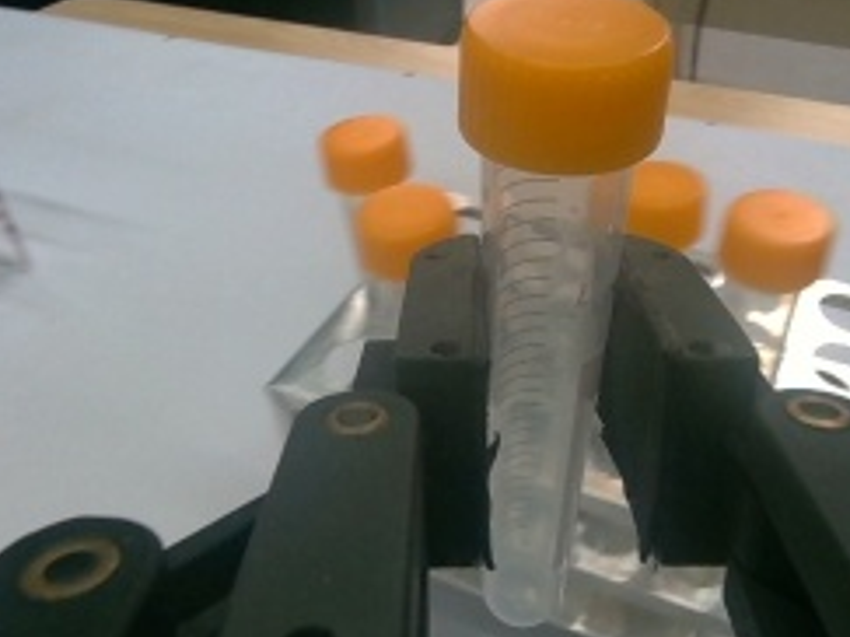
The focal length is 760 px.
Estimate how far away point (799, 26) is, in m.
1.477
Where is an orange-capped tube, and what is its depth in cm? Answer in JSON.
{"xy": [568, 106], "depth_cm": 5.9}
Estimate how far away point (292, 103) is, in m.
0.481
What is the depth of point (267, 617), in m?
0.051
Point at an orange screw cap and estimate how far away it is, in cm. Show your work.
Location: (404, 215)
Edge pixels: (362, 258), (438, 192)
Span in the image = sqrt((438 - 362)^2 + (258 - 192)^2) = 101 px
Physical span ≈ 2.1 cm
Distance = focal length * physical span / span in the image = 760 * 2.1 / 101 = 15.8 cm
